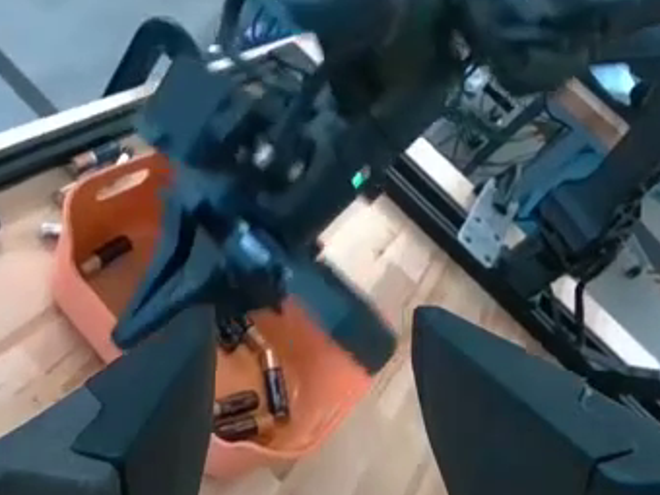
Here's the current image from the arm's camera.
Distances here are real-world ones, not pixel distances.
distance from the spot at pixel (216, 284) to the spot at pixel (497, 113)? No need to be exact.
The distance from the spot at pixel (216, 284) to the spot at pixel (497, 113) is 3.08 m.
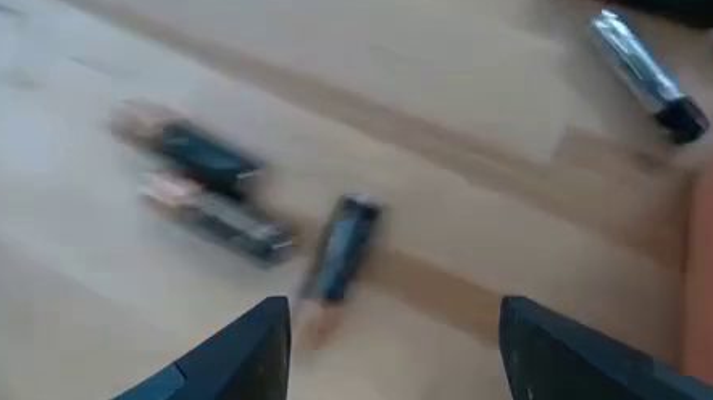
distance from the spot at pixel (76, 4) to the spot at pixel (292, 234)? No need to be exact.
The distance from the spot at pixel (76, 4) to the spot at pixel (292, 234) is 0.12 m.
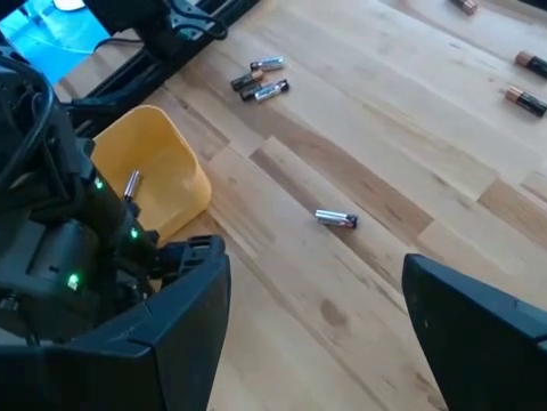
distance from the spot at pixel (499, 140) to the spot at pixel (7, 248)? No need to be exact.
The distance from the spot at pixel (499, 140) to the spot at pixel (7, 248) is 0.47 m.
